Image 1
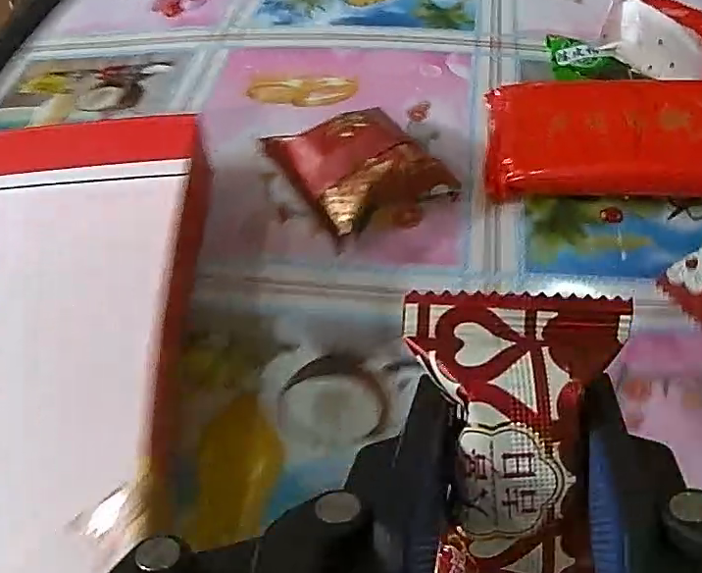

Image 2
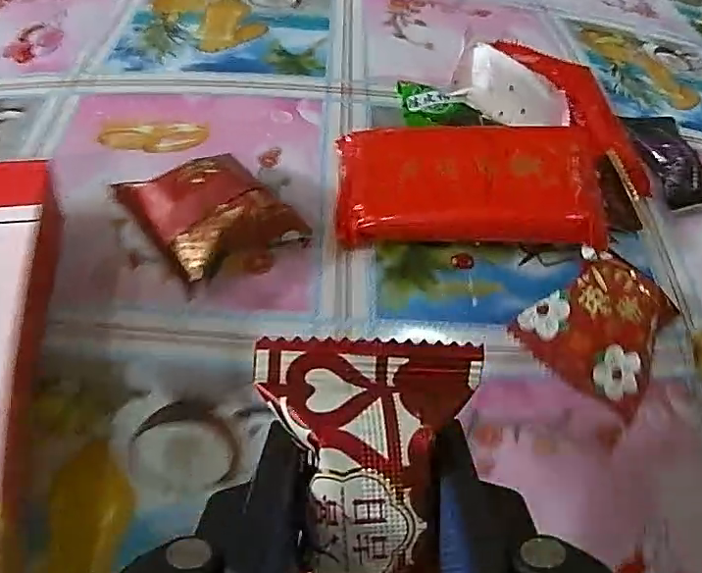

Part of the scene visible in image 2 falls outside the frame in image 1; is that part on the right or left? Right
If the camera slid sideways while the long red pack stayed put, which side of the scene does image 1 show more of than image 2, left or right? Left
